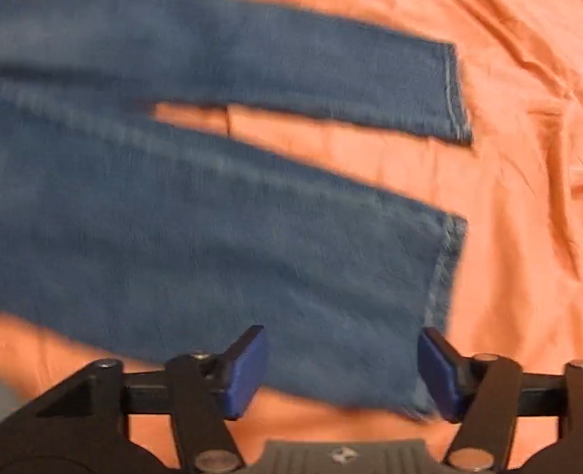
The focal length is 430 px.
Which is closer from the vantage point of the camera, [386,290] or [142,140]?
[386,290]

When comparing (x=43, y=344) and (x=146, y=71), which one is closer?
(x=43, y=344)

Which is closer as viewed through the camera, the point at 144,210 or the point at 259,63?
the point at 144,210

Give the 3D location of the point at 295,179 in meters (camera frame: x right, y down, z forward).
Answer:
(0.003, -0.043, 0.325)

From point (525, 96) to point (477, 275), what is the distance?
0.792 feet

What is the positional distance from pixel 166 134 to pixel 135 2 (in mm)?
256

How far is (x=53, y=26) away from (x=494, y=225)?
55.0 centimetres

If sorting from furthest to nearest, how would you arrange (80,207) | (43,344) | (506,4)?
1. (506,4)
2. (80,207)
3. (43,344)

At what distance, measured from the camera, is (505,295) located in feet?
0.944

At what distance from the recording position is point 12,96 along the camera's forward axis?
358mm

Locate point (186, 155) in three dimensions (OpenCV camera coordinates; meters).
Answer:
(-0.085, -0.064, 0.334)

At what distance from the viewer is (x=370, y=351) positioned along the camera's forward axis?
0.872 feet

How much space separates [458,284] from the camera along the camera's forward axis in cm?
29.4

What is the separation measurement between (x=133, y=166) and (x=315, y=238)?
0.515 ft

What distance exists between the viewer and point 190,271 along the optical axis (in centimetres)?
28.3

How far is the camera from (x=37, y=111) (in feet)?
1.152

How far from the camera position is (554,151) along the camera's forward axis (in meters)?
0.348

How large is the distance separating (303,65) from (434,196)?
7.31 inches

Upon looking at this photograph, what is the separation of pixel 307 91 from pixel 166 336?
0.249 meters

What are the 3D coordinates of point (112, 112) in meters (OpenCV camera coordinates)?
(-0.167, -0.112, 0.360)

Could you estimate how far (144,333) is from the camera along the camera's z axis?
0.263 m

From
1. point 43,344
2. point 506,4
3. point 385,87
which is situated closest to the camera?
point 43,344

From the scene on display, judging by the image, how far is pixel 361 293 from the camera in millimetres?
283
